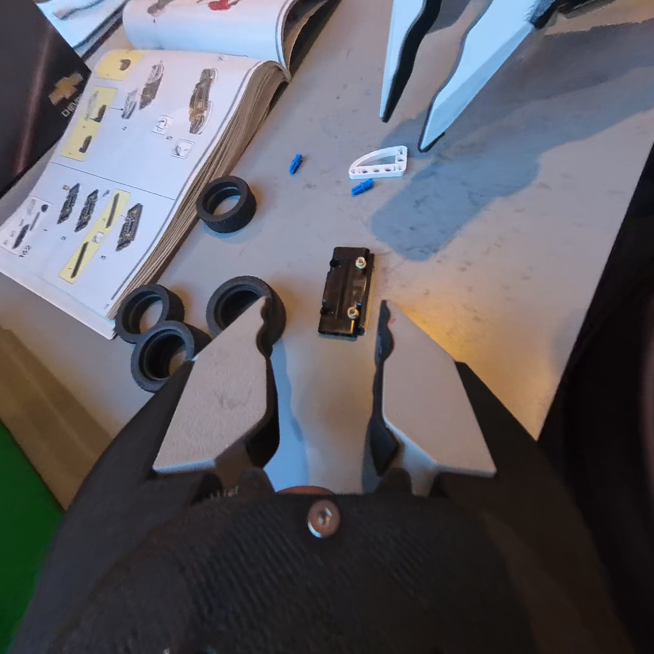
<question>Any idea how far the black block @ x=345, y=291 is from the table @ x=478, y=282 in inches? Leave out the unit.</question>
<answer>3.0</answer>
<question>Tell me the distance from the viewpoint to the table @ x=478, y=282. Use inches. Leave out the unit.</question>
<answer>6.1</answer>
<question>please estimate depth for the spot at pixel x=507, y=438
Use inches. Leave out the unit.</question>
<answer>2.7</answer>
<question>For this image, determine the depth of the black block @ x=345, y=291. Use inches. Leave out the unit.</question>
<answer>6.4</answer>
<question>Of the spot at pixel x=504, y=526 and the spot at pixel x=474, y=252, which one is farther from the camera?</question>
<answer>spot at pixel x=474, y=252</answer>
